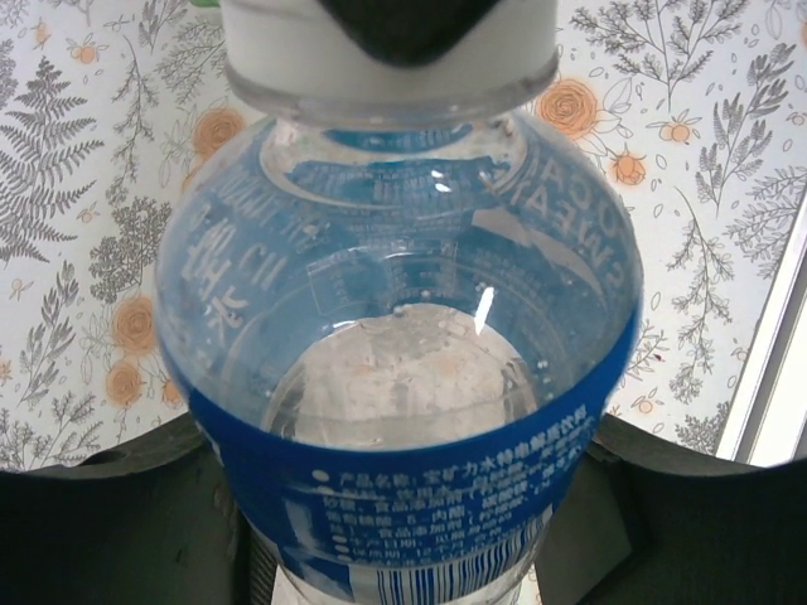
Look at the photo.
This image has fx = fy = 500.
Would you say the white cap is left or right of the gripper? Tell me briefly. -> The lateral correction needed for the white cap is to the left.
How far from the camera would you say the white cap is? Tell me briefly. -> Measured from the camera, the white cap is 1.8 in away.
